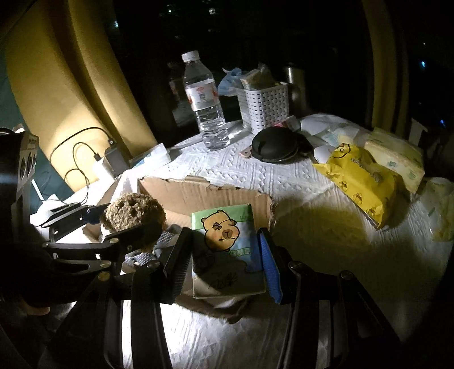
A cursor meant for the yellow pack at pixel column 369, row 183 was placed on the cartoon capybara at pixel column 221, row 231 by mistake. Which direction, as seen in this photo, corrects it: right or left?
right
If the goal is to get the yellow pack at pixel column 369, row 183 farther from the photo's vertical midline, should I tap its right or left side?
left
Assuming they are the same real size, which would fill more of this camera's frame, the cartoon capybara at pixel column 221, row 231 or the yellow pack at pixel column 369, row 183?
the cartoon capybara
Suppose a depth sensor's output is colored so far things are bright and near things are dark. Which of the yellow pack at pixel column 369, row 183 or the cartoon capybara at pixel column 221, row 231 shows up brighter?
the yellow pack
